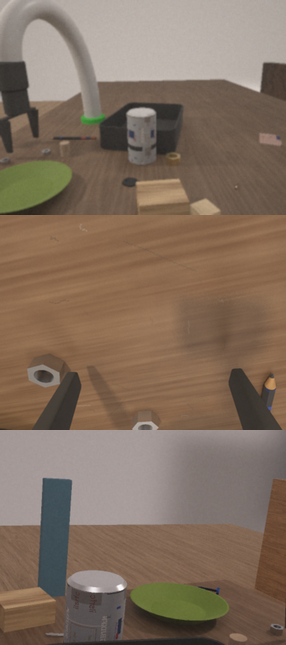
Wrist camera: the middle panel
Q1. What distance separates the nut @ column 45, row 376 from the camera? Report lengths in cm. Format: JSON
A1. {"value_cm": 15.0}

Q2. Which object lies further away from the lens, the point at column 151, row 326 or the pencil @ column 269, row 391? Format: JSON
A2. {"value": "pencil @ column 269, row 391"}

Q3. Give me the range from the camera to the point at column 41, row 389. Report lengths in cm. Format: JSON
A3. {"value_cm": 16.6}

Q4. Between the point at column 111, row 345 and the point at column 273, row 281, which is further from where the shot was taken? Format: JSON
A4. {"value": "point at column 111, row 345"}

